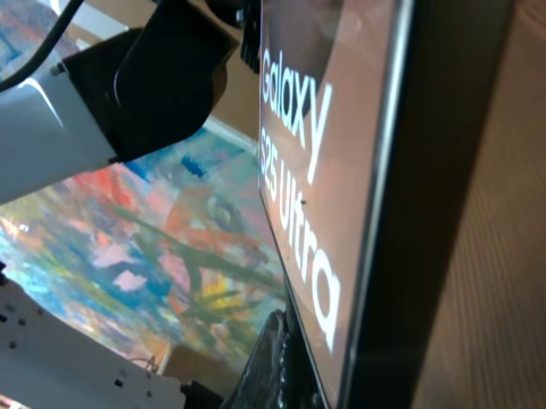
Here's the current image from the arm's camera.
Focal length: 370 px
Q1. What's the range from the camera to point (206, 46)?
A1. From the lens, point (206, 46) is about 0.193 meters away.

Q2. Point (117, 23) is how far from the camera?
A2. From the lens, point (117, 23) is about 0.680 meters away.

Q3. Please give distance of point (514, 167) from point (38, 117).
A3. In the real scene, point (514, 167) and point (38, 117) are separated by 0.374 meters, point to point.

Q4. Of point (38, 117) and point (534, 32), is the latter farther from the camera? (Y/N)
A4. Y.

